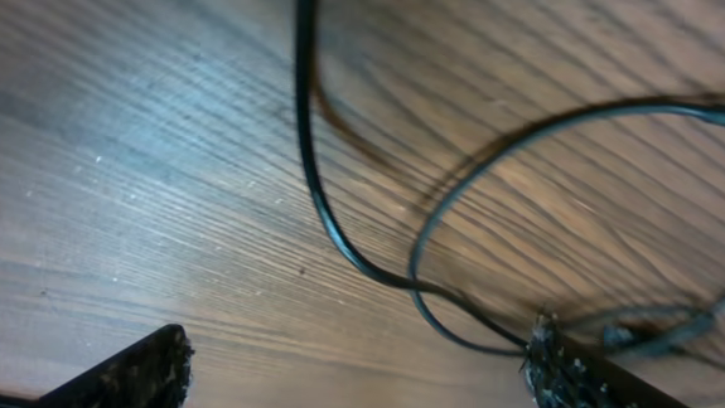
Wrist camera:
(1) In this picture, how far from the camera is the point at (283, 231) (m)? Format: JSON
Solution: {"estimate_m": 0.175}
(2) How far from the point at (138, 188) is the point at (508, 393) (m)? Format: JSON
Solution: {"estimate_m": 0.300}
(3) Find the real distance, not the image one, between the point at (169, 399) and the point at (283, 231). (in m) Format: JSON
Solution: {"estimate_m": 0.092}
